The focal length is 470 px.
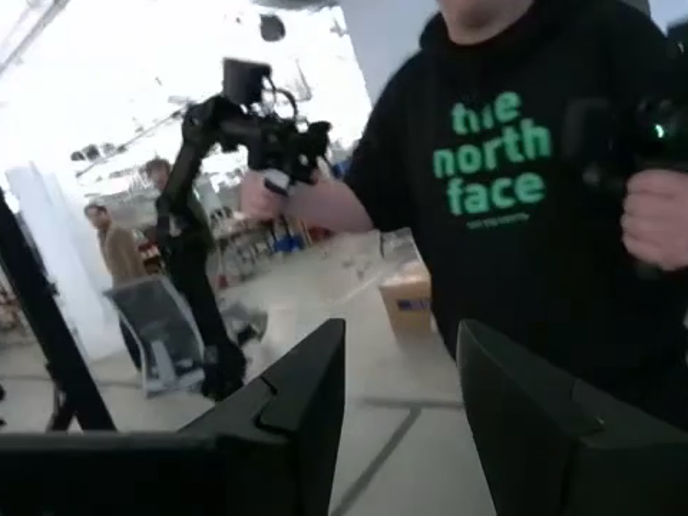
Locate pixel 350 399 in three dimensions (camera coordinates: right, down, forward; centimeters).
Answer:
(4.1, 80.4, 263.9)

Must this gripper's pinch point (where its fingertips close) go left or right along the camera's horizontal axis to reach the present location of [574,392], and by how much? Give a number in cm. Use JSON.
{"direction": "right", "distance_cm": 2.0}

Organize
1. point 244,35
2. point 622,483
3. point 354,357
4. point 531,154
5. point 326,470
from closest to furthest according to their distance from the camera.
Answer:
point 622,483
point 326,470
point 531,154
point 354,357
point 244,35

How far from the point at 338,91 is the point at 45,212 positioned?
2.961 m

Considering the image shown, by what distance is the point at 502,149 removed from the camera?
0.636 meters

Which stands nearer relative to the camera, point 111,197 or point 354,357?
point 354,357

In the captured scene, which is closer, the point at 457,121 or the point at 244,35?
the point at 457,121

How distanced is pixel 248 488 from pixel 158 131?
5.243 m

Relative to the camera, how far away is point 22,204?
4.292 m

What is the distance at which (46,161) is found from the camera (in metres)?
4.405

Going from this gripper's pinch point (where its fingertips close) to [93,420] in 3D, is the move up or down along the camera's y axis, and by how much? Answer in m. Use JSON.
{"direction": "down", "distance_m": 0.235}

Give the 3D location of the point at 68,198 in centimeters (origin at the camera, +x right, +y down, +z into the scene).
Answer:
(-257.8, -55.8, 446.0)

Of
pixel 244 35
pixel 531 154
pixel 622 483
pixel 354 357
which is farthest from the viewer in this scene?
pixel 244 35

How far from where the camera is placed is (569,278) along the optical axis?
62.9 centimetres

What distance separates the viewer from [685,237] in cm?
40.8

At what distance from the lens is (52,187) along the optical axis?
14.458ft

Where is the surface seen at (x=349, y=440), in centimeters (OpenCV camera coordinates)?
(2.8, 89.1, 225.4)

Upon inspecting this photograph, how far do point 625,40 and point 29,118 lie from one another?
501.2 centimetres

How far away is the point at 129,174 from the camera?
15.549 feet

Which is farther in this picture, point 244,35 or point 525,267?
point 244,35

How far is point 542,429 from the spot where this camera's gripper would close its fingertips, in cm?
4.5

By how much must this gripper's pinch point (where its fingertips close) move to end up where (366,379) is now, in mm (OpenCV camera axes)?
(123, 711, 2690)

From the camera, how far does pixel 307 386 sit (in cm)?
7.1

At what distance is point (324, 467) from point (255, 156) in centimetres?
69.5

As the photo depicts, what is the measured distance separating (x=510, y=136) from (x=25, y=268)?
726 millimetres

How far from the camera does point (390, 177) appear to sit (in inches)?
30.50

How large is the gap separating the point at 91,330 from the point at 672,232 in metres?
4.963
